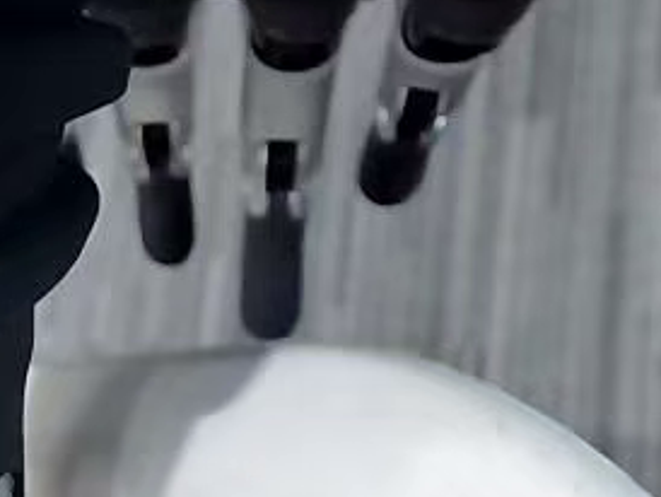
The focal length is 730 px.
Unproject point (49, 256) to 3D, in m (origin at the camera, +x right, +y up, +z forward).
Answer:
(-0.030, -0.001, 0.075)

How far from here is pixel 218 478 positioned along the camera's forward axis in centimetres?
11.3

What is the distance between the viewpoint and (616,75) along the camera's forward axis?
642 mm

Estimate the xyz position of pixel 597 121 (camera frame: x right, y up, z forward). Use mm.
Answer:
(217, 104, 641)

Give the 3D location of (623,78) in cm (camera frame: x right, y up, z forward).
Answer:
(23.5, 13.8, 63.7)

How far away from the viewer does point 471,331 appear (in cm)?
65.8

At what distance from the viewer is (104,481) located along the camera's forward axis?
4.86 inches

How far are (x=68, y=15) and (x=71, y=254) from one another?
0.097ft

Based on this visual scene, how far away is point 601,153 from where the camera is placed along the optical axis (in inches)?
24.84

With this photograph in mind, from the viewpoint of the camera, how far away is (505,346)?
63.6 centimetres

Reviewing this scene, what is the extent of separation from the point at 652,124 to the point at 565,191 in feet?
0.262

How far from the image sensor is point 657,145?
606 mm

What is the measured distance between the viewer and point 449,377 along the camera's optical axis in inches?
4.94

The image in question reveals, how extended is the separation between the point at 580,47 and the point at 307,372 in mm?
617

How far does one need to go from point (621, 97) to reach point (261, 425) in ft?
1.935

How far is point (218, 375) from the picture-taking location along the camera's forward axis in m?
0.129
